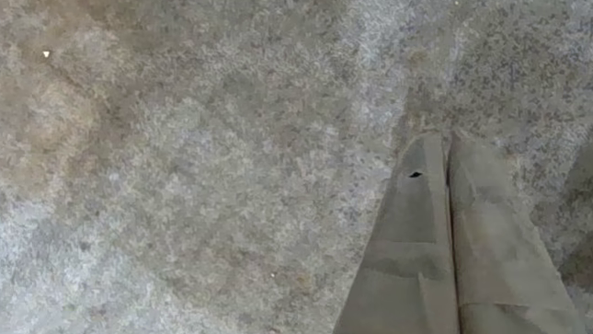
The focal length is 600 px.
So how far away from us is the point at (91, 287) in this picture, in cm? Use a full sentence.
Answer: From where the picture was taken, the point at (91, 287) is about 55.6 cm away.
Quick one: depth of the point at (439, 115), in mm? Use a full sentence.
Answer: From the viewpoint of this photo, the point at (439, 115) is 448 mm away.
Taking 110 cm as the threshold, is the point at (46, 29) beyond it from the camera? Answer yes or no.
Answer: no
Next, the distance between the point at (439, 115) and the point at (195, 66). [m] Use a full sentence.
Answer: A straight line from the point at (439, 115) to the point at (195, 66) would be 0.193 m long.
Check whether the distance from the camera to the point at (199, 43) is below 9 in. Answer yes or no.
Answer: no
